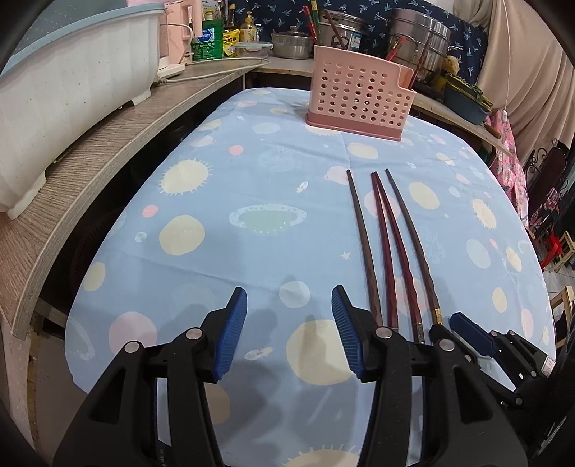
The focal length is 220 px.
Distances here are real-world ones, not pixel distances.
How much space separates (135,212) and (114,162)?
0.063 m

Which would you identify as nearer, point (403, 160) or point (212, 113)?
point (403, 160)

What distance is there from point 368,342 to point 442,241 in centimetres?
21.1

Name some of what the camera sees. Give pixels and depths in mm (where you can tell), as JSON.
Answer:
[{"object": "chopsticks", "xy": [388, 251], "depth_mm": 198}, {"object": "white tub", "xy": [72, 89]}]

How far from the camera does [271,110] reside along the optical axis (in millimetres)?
382

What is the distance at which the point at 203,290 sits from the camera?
16.6 cm

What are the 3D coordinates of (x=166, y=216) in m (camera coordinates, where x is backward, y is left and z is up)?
(-0.208, 0.128, 0.017)

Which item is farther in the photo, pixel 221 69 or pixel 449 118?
pixel 449 118

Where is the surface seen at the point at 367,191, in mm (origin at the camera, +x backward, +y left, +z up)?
(-253, -95, 50)

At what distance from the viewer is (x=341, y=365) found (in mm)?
138

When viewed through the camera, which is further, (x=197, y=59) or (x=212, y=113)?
(x=197, y=59)

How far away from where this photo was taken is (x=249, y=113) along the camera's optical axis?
0.368 m

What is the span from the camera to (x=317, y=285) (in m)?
0.177

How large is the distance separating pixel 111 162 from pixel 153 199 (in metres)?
0.070

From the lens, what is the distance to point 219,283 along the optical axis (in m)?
0.171

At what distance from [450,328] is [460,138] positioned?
0.612 metres

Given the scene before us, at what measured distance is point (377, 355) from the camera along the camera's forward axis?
67 mm

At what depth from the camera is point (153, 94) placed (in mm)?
301
